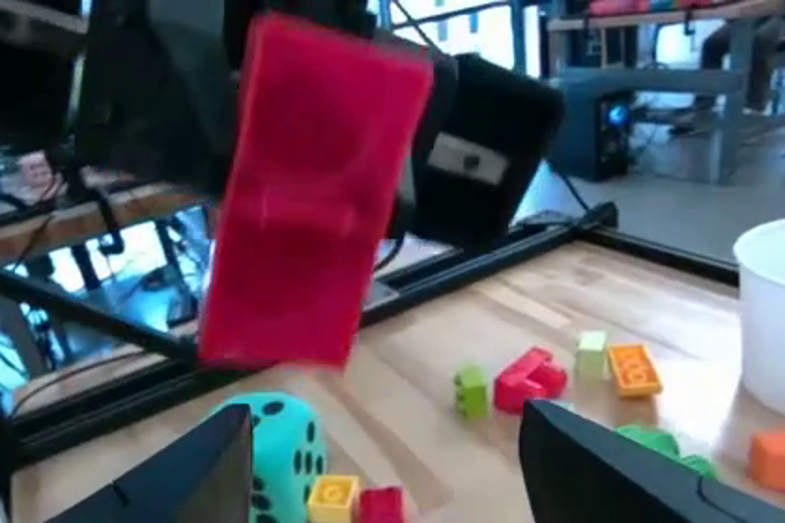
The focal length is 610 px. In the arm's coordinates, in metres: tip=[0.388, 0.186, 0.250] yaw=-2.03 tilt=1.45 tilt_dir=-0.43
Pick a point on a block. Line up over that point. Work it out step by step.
Block: pixel (305, 187)
Where the gripper would land: below the image
Offset right in the image ≈ -0.007 m
Offset up in the image ≈ 0.020 m
Image right, in the arm's axes = (cos(yaw), sin(yaw)) = (cos(-2.03), sin(-2.03)) = (-0.443, -0.896)
Image up, in the arm's axes = (-sin(yaw), cos(yaw)) = (0.896, -0.443)
Move = offset right · image right + offset up · image up = -0.007 · (-0.443, -0.896) + 0.020 · (0.896, -0.443) = (0.021, -0.003) m
New position = tip + move = (0.388, 0.186) + (0.021, -0.003) = (0.409, 0.183) m
Distance to move = √(0.021² + (-0.003)²) = 0.021 m
Lined up before moving (within 0.02 m)? 0.021 ≥ 0.02, so no
